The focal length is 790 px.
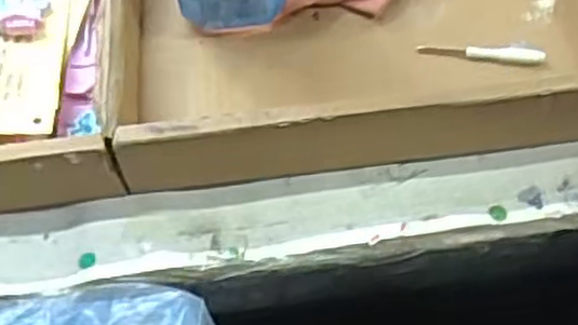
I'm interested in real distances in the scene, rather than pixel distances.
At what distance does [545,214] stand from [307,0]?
22.0cm

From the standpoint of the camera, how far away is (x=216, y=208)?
0.483 metres

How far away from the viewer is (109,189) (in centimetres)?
47.7

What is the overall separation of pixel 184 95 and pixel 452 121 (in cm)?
18.1

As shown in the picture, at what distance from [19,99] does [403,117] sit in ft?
0.744

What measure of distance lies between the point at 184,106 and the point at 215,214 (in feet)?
0.273

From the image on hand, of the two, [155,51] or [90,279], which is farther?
[155,51]

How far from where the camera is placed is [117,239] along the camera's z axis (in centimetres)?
47.0

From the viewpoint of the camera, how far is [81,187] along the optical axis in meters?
0.471

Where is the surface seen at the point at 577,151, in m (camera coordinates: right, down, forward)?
(0.183, -0.007, 0.489)

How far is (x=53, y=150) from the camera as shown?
0.442m

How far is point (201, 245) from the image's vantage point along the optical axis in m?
0.469

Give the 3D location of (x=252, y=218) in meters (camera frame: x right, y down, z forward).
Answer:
(-0.021, 0.033, 0.478)

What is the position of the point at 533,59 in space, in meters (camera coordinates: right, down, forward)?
(0.164, -0.069, 0.517)

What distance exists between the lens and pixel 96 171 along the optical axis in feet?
1.494

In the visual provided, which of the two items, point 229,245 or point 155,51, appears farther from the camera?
point 155,51

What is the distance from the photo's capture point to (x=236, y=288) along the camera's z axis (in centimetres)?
46.5

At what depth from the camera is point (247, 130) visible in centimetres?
44.5

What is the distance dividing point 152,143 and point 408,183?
6.10 inches

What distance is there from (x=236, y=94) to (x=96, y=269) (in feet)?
0.464
